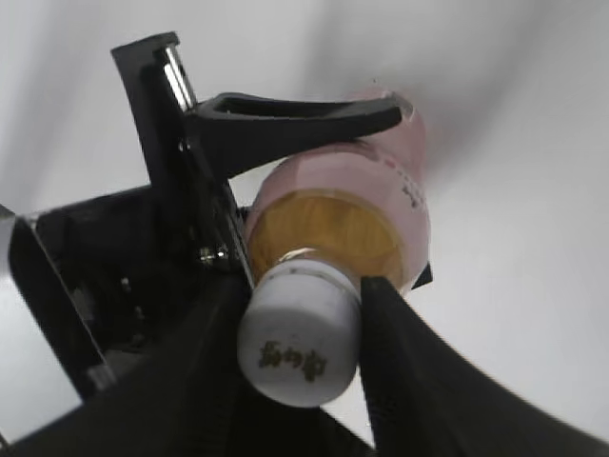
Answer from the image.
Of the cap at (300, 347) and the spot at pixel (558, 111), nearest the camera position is the cap at (300, 347).
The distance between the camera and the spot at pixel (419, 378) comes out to 7.5 centimetres.
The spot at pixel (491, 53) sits 26.8 centimetres from the camera.
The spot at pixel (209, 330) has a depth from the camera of 9.0 centimetres.
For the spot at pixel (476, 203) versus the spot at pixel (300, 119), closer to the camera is the spot at pixel (300, 119).
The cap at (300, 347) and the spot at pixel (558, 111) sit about 23.4 centimetres from each other.
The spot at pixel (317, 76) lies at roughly 30.4 centimetres from the camera.
